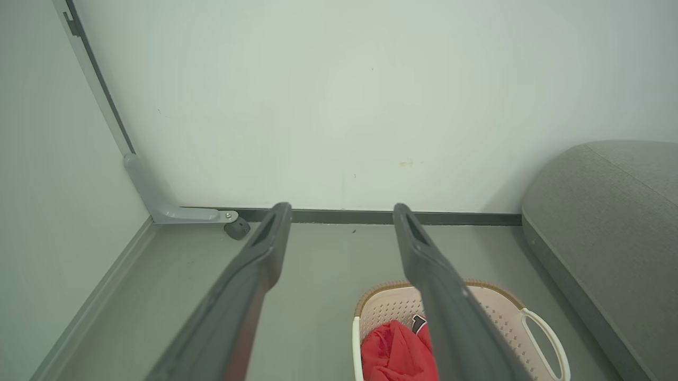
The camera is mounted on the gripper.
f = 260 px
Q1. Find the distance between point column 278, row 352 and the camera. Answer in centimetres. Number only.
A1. 48.1

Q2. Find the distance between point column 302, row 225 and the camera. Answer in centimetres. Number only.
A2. 74.2

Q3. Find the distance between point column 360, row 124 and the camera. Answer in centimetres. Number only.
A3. 57.1

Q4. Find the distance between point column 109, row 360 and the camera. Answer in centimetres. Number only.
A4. 44.3

